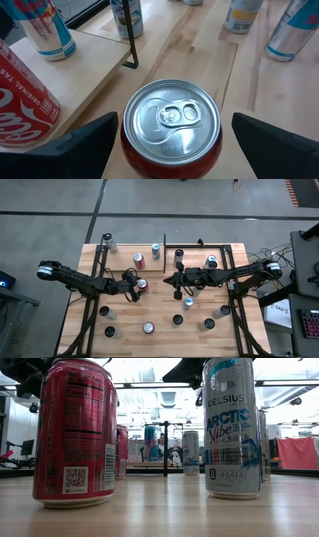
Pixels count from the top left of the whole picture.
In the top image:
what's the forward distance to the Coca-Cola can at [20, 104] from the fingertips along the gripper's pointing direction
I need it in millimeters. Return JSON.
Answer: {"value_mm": 20}
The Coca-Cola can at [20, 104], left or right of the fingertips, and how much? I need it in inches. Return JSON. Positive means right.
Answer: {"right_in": -4.9}
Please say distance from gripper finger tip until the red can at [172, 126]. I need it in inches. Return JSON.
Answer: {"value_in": 0.9}
